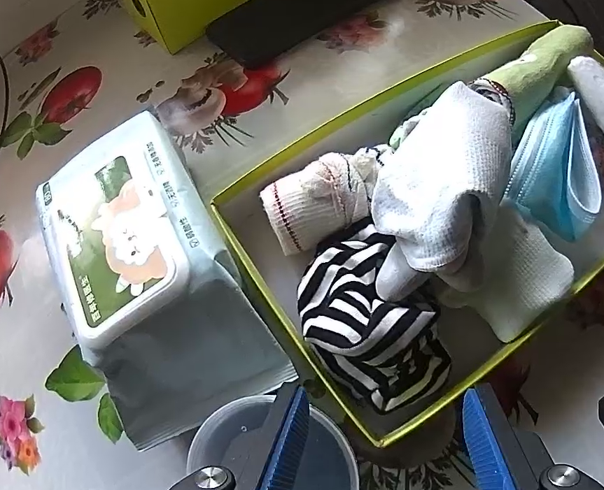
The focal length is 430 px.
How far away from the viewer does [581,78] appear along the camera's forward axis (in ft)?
0.670

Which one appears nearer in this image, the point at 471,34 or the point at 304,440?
the point at 304,440

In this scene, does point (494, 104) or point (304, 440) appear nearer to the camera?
point (304, 440)

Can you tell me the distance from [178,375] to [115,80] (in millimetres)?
271

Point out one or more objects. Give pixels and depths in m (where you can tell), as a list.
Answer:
- striped black-and-white cloth [371,334]: 0.166 m
- shallow yellow-green box [258,264]
- blue face mask [553,173]: 0.189 m

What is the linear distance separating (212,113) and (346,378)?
0.679 ft

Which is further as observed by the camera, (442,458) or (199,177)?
(199,177)

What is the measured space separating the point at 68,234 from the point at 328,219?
0.136 metres

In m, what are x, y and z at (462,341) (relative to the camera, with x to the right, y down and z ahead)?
(0.082, 0.050, 0.207)

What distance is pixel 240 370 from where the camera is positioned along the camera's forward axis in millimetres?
196

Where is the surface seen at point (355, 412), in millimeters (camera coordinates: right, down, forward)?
(24, 78, 189)

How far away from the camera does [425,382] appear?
0.608 ft

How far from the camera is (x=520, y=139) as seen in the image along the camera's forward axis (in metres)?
0.213

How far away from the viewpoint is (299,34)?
12.18 inches

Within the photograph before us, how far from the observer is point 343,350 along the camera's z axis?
16.6 centimetres

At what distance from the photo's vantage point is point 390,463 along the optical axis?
7.81 inches

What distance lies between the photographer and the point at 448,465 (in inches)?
7.58

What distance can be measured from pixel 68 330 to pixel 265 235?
5.86 inches
